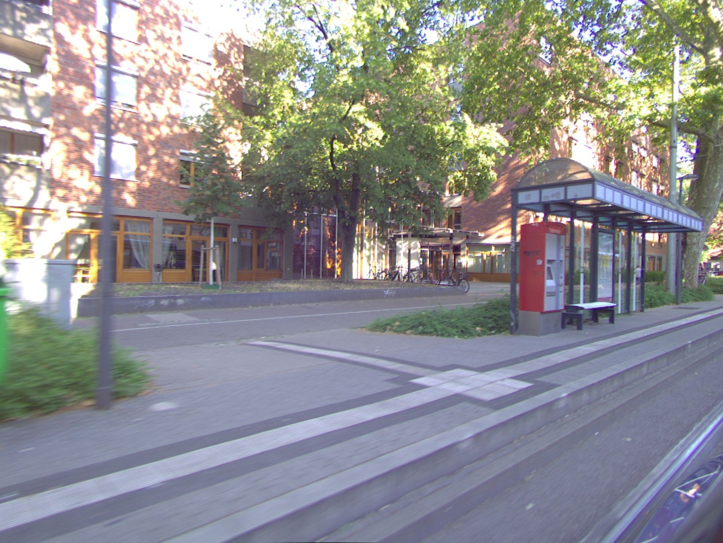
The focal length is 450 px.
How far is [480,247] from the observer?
1567 inches

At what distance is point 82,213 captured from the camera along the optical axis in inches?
719

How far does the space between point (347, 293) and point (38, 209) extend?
12.9m

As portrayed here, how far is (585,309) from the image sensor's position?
10.9 metres

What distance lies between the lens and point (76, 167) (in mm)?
17909

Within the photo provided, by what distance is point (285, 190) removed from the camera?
746 inches

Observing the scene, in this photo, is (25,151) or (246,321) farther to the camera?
(25,151)

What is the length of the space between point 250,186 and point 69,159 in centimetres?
743

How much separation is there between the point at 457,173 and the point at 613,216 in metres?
12.3

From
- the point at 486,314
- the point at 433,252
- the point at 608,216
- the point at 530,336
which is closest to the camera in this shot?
the point at 530,336

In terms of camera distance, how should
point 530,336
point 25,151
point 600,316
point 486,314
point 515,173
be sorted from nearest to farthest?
1. point 530,336
2. point 486,314
3. point 600,316
4. point 25,151
5. point 515,173

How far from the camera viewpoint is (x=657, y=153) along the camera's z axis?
57121mm

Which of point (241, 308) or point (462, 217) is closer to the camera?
point (241, 308)

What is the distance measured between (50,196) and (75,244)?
83.2 inches

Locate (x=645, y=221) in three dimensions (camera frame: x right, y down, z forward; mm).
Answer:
(6875, -1178, 11411)

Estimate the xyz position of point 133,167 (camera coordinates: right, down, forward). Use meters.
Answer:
(-10.37, -4.56, 19.67)

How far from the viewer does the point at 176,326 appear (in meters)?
8.91

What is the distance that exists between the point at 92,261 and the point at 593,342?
1905cm

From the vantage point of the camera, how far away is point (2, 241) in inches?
645

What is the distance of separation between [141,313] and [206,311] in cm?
159

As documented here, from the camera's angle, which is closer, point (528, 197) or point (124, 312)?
point (528, 197)

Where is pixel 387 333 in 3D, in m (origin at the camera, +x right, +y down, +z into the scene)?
(0.48, 1.10, 8.37)

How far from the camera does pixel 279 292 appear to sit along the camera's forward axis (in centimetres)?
1399
